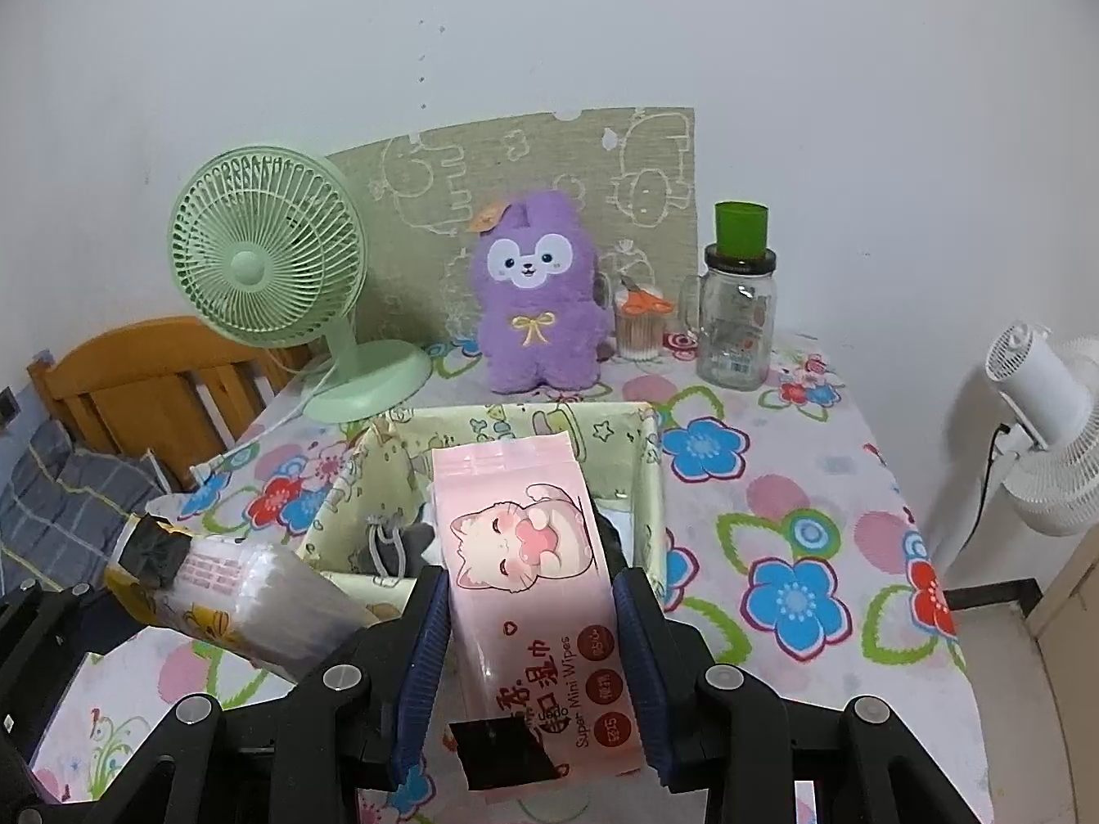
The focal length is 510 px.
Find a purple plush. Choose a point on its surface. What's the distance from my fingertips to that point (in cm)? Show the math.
Where the fingertips would meet: at (536, 593), depth ≈ 12.9 cm
Purple plush: at (542, 327), depth ≈ 49.8 cm
Ahead = object depth - fingertip depth = 49.8 - 12.9 = 36.9 cm
Right of the fingertips ≈ 1.0 cm
Down from the fingertips ≈ -16.4 cm
Straight-line distance = sqrt(ahead^2 + right^2 + down^2) = sqrt(36.9^2 + 1.0^2 + (-16.4)^2) = 40.4 cm
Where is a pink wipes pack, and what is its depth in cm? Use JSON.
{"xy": [533, 615], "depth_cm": 11.3}
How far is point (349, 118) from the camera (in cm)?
48.7
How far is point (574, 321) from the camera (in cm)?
50.0
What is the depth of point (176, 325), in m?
0.67
